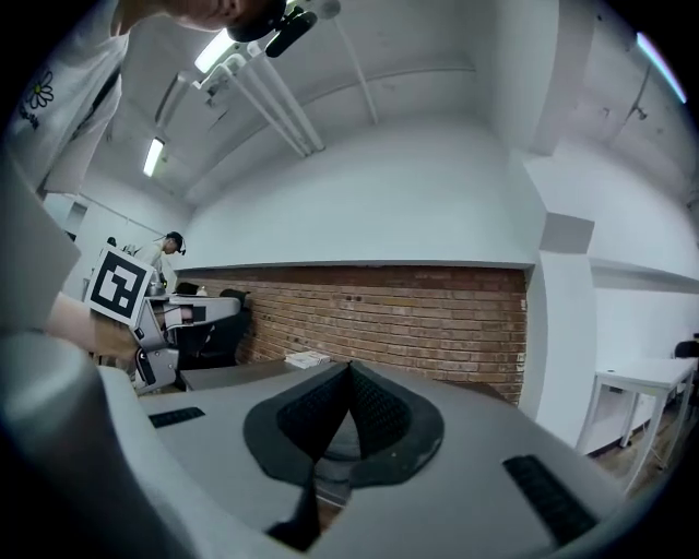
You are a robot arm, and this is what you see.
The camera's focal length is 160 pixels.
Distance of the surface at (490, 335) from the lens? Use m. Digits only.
0.73
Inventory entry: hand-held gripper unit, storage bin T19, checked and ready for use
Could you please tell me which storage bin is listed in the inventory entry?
Bin T19
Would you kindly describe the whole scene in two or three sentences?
The photo looks out through a fisheye lens over a grey gripper with black jaws, towards a white-walled room with a band of reddish-brown brick. On the left, someone in a white top is close to the camera, next to a second grey device bearing a black-and-white square marker, and another person wearing dark headgear is in the background. A white table stands on the right, and tube lights and pipes run along the ceiling.
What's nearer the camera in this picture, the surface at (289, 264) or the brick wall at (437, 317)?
brick wall at (437, 317)
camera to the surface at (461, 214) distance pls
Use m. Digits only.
0.83
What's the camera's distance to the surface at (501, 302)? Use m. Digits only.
0.74
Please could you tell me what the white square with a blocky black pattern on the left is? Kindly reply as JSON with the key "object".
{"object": "fiducial marker"}
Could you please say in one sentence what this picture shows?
It is a wide-angle view past a gripper's dark, textured jaws into a white room with a strip of exposed brick, where a person leans in close at the left and another stands farther back.
